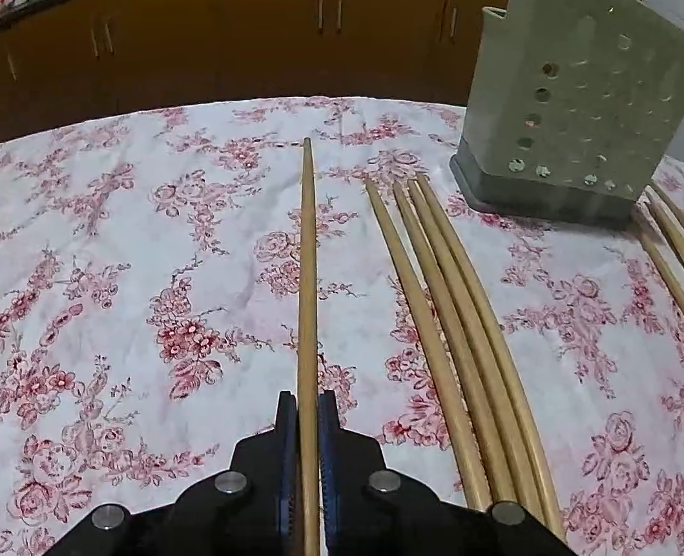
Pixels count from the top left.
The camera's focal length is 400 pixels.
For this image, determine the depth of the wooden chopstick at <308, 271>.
About 16.8 centimetres.
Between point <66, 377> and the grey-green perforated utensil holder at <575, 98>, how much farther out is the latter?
About 3.5 centimetres.
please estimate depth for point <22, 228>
About 18.2 centimetres.
